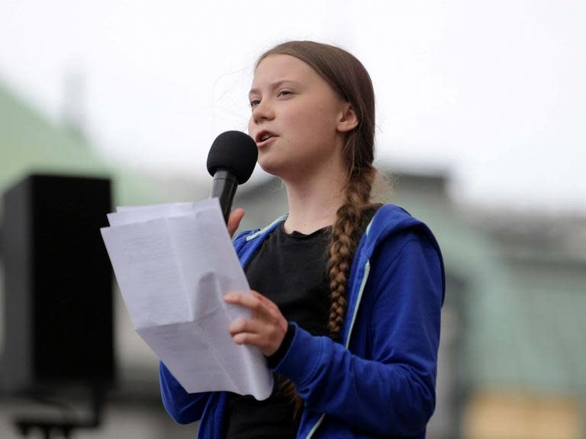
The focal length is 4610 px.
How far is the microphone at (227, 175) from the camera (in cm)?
706.9
